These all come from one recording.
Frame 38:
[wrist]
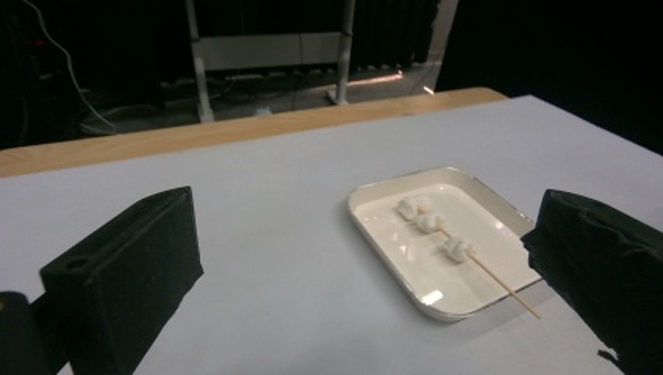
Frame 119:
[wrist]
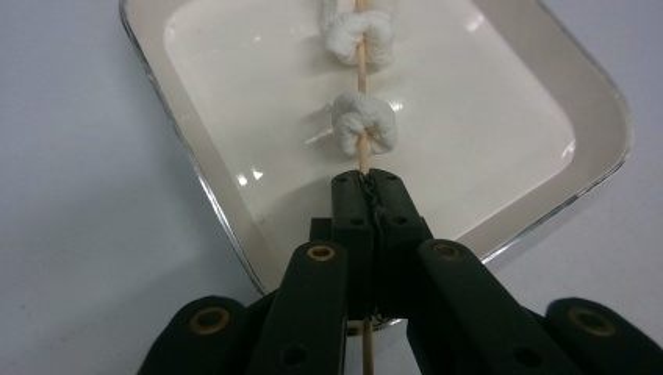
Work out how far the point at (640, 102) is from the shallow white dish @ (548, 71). Roughly 5.3 cm.
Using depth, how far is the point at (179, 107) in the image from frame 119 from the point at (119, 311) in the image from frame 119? Roughly 7.0 cm.
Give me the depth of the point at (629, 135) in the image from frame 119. Roughly 13.3 cm.
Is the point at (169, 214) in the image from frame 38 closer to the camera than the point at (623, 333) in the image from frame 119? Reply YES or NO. NO.
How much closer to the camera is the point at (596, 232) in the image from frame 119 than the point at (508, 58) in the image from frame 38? 108.6 cm.
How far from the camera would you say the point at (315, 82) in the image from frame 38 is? Roughly 224.0 cm.
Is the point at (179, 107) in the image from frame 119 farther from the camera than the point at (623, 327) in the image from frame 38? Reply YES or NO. YES.
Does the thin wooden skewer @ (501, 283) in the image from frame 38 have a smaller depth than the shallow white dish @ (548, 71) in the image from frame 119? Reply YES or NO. NO.
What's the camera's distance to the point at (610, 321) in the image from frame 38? Roughly 6.5 cm.
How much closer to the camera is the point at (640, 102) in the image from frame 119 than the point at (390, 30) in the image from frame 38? 224.5 cm.
